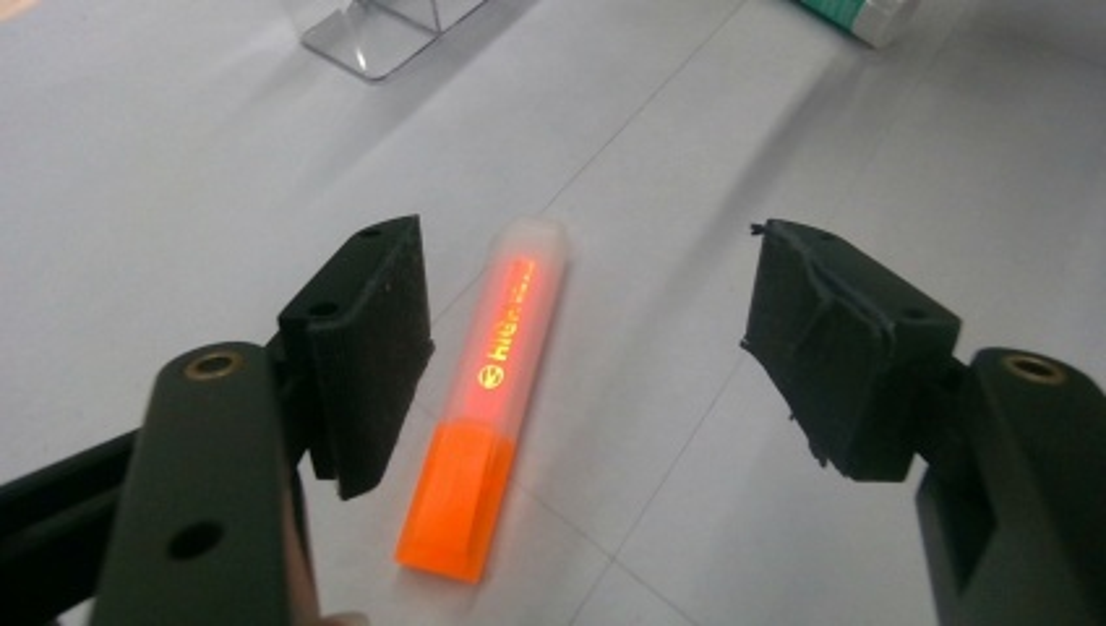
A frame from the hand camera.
> Looking at the orange highlighter seen at (504, 392), how wide is it?
2.3 cm
> Longest side of the orange highlighter seen at (504, 392) — how long?
11.7 cm
> Give me the range from the camera to the orange highlighter seen at (504, 392).
17.2 cm
